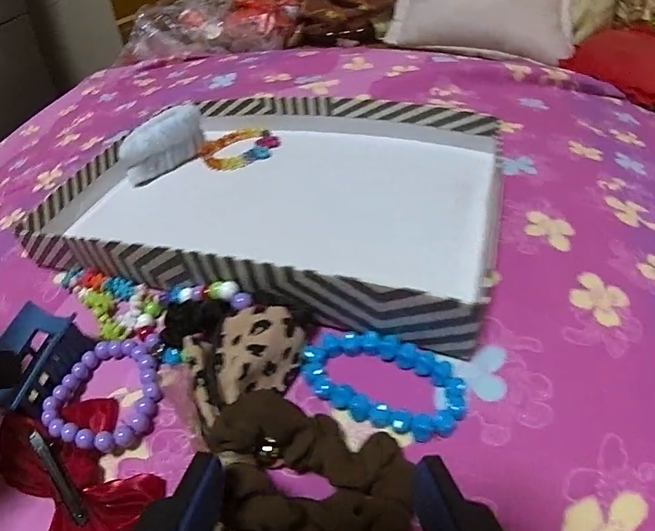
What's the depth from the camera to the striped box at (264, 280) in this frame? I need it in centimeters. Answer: Roughly 19.4 cm
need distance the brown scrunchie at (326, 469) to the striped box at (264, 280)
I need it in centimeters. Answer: Roughly 9.2 cm
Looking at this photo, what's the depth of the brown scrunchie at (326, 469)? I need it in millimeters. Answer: Roughly 137 mm
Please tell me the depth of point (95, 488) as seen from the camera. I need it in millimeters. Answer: Roughly 140 mm
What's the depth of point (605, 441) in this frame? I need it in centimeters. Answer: Roughly 14.4 cm
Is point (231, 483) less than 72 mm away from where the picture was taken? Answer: No
